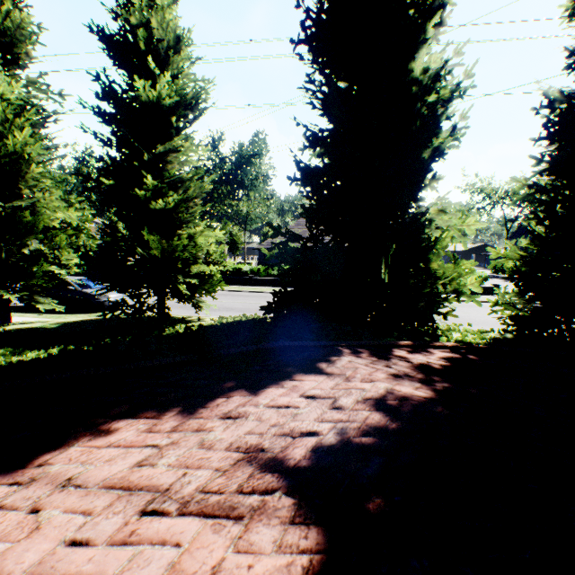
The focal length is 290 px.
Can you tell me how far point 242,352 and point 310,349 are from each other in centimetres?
104

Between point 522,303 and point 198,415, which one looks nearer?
point 198,415

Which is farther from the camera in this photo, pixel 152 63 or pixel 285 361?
pixel 152 63

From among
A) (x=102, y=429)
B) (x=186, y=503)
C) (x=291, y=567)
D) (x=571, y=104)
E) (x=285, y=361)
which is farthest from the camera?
(x=571, y=104)

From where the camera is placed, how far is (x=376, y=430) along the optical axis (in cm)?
241

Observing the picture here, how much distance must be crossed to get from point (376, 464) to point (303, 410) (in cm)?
83

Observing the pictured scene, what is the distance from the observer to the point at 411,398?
9.76 feet

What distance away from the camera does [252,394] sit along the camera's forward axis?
2.96m

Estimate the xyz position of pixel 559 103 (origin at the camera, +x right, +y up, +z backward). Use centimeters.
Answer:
(627, 424, -663)

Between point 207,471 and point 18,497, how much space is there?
1.07 meters

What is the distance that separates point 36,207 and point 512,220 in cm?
6110

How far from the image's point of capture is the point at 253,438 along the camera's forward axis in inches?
89.1

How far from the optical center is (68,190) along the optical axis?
62062mm

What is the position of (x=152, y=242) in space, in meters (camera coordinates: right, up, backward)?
(-3.05, 1.02, -6.49)

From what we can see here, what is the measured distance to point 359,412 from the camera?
8.77 feet

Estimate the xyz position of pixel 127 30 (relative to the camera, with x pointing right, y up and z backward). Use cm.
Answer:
(-369, 591, -662)

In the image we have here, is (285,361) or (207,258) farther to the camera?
(207,258)

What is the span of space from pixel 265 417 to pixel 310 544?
1.16m

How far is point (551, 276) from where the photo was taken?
7.56 metres

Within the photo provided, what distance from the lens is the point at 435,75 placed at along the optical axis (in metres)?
5.56

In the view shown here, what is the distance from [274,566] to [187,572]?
40 cm

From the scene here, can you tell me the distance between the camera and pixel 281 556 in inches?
54.9

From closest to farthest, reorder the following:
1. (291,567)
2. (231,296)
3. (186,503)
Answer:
(291,567)
(186,503)
(231,296)
